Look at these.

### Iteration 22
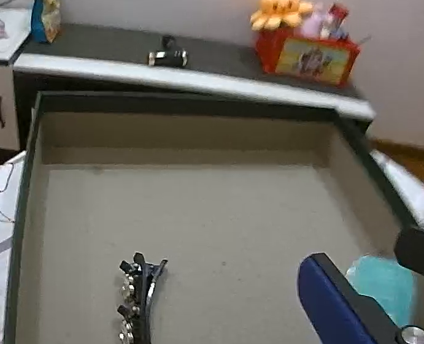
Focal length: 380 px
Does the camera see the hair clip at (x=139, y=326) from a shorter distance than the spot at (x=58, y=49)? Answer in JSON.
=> {"answer": true}
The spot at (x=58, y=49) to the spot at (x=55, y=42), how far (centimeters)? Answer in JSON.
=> {"answer_cm": 5.8}

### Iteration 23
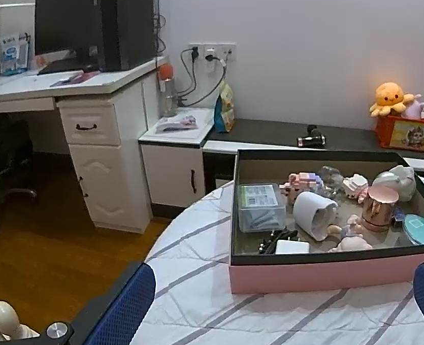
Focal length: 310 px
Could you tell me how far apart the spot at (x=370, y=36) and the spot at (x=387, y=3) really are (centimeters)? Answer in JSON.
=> {"answer_cm": 19.7}
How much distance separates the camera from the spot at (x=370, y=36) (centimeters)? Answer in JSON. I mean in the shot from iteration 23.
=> {"answer_cm": 123.9}
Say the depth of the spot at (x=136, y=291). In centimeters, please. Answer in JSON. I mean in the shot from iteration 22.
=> {"answer_cm": 21.7}
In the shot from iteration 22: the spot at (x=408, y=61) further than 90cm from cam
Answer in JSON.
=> {"answer": true}
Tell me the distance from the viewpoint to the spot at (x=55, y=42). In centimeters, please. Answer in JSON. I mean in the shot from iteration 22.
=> {"answer_cm": 111.0}
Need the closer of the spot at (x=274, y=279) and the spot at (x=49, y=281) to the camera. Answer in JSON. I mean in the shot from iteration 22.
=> {"answer": "spot at (x=49, y=281)"}
